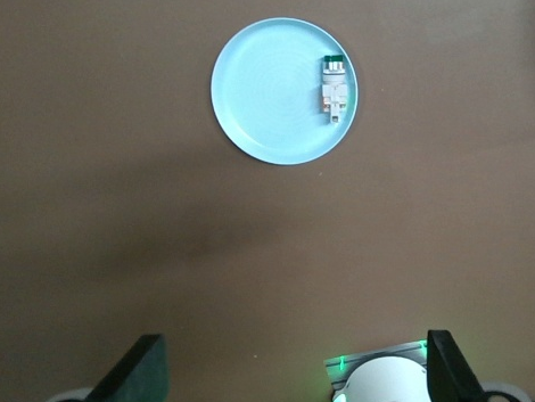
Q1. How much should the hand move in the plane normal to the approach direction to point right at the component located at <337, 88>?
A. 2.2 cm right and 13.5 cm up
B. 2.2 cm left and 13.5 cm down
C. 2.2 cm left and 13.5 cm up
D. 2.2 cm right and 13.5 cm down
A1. A

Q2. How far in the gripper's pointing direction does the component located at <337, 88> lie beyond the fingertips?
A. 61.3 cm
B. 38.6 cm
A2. B

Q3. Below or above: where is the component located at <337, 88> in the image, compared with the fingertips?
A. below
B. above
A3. B

